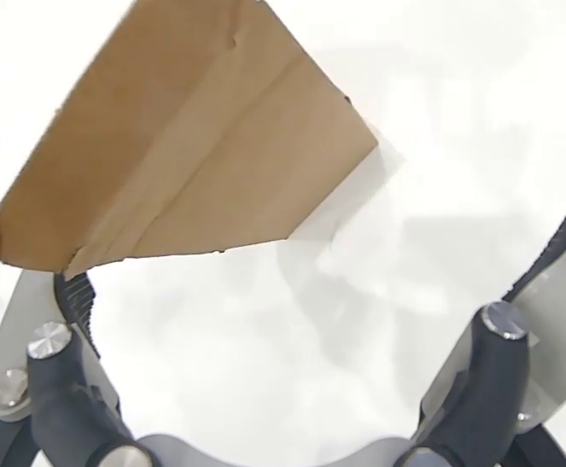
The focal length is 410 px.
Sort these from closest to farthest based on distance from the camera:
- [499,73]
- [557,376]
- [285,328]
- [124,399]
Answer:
[557,376], [499,73], [285,328], [124,399]

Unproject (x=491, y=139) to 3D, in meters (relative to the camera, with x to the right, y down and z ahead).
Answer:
(0.107, -0.047, 0.201)

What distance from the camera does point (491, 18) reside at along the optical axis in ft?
0.648

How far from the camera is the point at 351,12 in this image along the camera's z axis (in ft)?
0.741

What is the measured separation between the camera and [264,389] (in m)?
0.255

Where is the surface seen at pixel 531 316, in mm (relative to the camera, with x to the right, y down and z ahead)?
(46, 16, 73)

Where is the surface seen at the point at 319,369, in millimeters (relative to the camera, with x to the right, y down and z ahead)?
(21, 80, 241)

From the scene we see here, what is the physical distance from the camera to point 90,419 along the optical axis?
0.234 ft

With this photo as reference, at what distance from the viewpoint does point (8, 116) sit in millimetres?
334

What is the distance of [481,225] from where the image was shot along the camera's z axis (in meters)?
0.204

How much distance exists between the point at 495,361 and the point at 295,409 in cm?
19.9

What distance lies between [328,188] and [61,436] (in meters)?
0.174

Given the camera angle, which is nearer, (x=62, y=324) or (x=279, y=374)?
(x=62, y=324)

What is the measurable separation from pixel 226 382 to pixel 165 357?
0.159 ft

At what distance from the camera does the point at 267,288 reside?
0.827 ft

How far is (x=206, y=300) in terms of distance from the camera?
0.269 m

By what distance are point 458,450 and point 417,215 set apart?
0.167m

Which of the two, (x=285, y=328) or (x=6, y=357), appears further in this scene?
(x=285, y=328)

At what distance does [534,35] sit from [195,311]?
9.98 inches

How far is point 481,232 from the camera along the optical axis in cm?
20.4

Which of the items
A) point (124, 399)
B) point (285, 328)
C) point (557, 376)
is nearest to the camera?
point (557, 376)

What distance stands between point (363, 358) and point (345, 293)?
3.7cm

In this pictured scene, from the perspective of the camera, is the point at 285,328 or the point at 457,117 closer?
the point at 457,117
